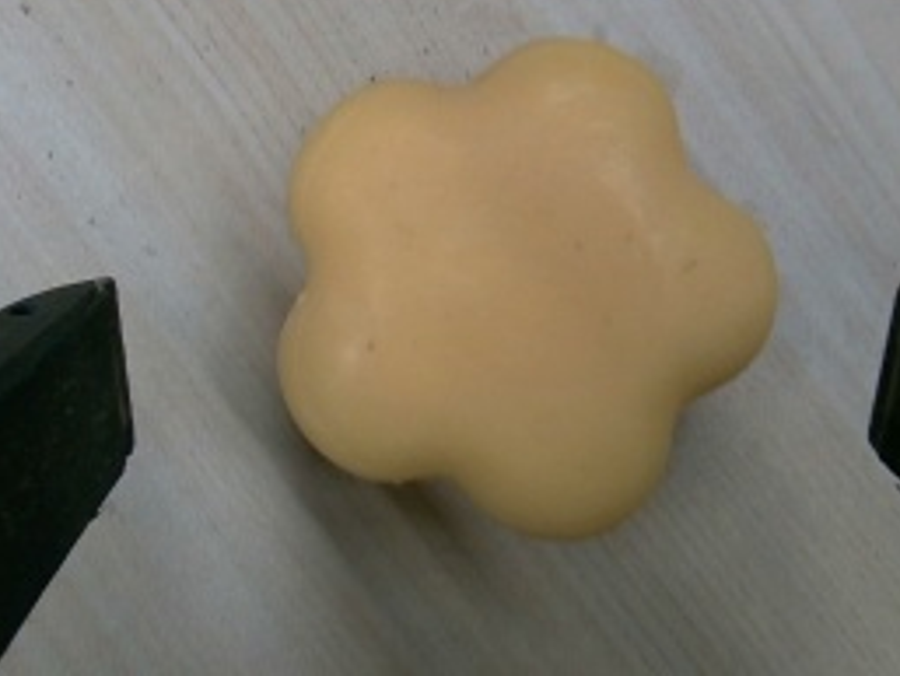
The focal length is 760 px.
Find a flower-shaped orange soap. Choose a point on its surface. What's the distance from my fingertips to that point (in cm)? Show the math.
Where the fingertips would meet: at (489, 299), depth: about 11.2 cm
Flower-shaped orange soap: at (523, 278), depth: about 9.2 cm
Forward = object depth - fingertip depth = 9.2 - 11.2 = -2.0 cm
Right of the fingertips: about 0.3 cm
Down from the fingertips: about -0.4 cm
Straight-line distance = sqrt(forward^2 + right^2 + down^2) = sqrt((-2.0)^2 + 0.3^2 + (-0.4)^2) = 2.1 cm
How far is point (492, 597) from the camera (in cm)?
12.2
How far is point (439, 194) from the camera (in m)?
0.093
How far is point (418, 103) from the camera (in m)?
0.096
